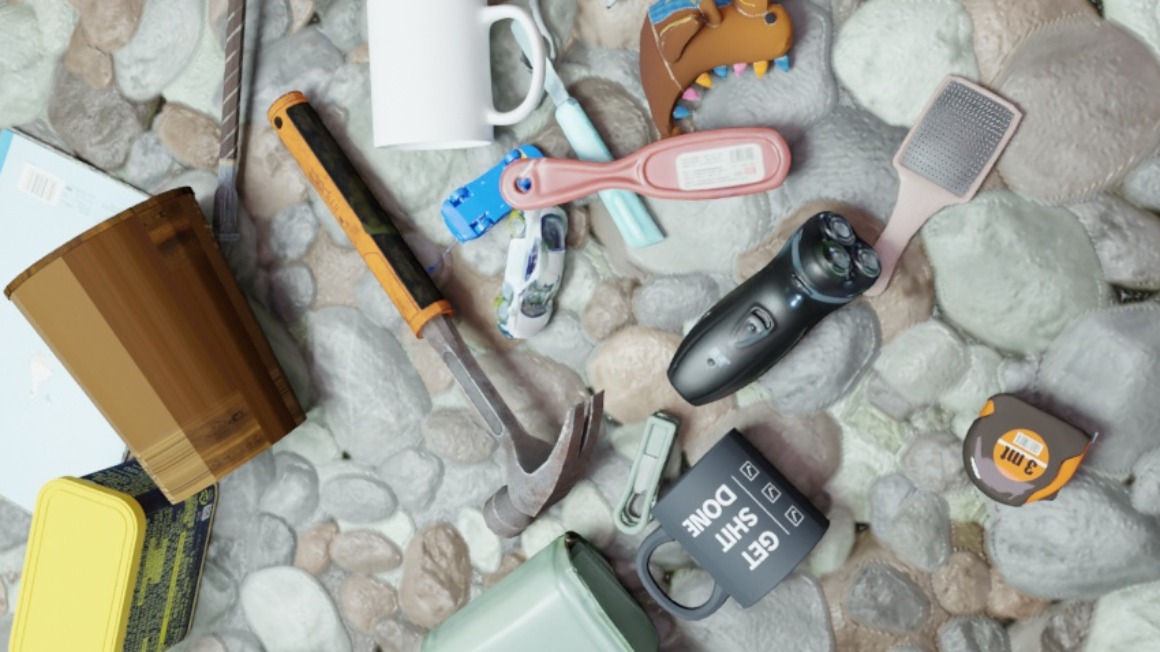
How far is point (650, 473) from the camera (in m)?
0.757
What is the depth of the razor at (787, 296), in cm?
72.4
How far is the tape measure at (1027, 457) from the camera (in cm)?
70.3
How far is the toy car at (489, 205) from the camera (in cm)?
79.9
